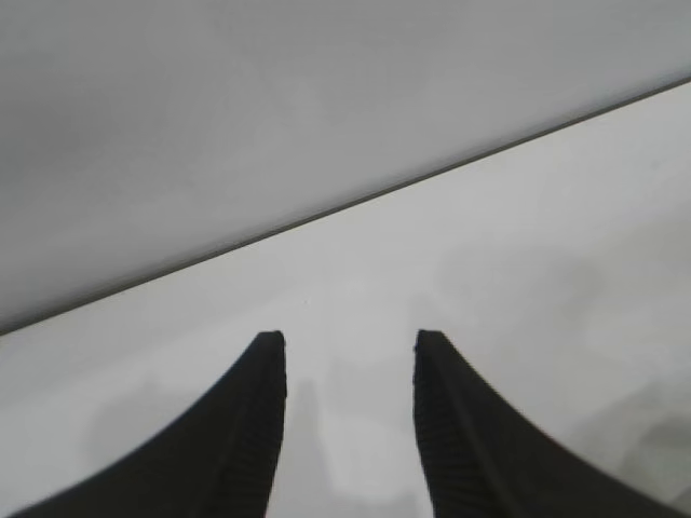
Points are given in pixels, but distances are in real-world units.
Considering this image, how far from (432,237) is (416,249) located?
14 mm

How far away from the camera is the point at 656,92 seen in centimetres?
43.6

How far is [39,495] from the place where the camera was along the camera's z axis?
0.265 metres

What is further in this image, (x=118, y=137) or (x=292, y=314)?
(x=292, y=314)

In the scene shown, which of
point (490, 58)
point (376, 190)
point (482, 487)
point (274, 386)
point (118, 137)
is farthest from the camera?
point (376, 190)

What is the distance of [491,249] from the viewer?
0.347m

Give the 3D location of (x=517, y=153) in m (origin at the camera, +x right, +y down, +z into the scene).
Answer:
(0.113, -0.062, 0.382)

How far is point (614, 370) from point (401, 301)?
0.420 feet

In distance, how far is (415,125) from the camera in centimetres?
32.8

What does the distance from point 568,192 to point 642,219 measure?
0.051 meters

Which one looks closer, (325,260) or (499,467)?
(499,467)

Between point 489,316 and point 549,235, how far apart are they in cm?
7.1

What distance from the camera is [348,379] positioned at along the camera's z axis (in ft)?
0.999

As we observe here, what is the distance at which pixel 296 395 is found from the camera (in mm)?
298

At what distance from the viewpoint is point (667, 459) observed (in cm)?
30.3

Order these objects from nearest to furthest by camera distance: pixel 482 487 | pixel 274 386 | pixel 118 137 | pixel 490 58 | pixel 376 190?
pixel 482 487 → pixel 274 386 → pixel 118 137 → pixel 490 58 → pixel 376 190

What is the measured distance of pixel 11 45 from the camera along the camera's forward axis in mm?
178

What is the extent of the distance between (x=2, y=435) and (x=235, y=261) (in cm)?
14.1

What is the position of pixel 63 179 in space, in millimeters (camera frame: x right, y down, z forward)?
(-122, -28, 238)

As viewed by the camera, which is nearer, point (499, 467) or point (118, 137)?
point (499, 467)

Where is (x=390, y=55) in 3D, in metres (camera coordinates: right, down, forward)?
(0.018, -0.089, 0.264)

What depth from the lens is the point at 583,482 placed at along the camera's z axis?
6.8 cm

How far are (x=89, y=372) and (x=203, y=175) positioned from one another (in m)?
0.118
